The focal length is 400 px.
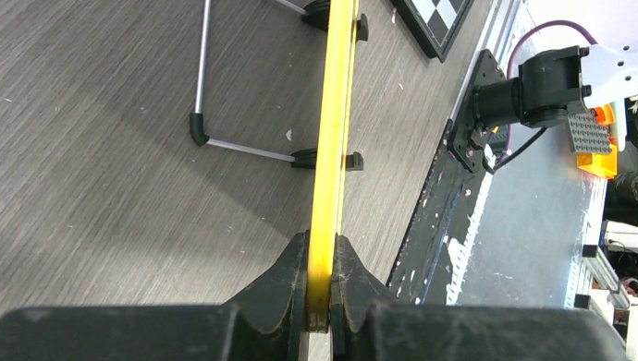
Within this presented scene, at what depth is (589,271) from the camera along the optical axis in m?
0.839

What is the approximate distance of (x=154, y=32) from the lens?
30.9 cm

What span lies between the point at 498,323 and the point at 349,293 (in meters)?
0.056

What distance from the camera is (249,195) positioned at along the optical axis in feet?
1.136

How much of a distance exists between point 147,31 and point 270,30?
11.4cm

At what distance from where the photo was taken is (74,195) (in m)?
0.264

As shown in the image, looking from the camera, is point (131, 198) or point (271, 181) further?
point (271, 181)

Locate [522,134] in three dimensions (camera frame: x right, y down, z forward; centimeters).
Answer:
(35.5, -8.0, 68.9)

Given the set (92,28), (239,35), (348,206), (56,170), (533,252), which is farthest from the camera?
(533,252)

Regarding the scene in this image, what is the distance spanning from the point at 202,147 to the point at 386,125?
0.750ft

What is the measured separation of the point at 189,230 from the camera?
0.310 meters

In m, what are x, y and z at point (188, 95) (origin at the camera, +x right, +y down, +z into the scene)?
(-0.104, -0.067, 0.321)

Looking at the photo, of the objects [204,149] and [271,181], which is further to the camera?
[271,181]

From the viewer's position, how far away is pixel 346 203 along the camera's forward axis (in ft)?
1.371

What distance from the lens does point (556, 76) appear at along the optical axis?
1.561ft

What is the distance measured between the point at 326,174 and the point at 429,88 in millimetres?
463

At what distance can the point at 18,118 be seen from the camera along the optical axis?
250 millimetres

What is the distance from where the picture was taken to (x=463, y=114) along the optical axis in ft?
1.852

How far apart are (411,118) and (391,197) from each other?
107mm

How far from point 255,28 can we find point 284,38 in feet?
0.104

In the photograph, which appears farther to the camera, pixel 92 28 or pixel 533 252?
pixel 533 252

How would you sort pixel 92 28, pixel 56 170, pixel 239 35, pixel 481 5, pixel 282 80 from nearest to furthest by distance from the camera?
pixel 56 170 → pixel 92 28 → pixel 239 35 → pixel 282 80 → pixel 481 5

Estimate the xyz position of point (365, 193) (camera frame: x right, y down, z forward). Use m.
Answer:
(0.051, 0.014, 0.436)
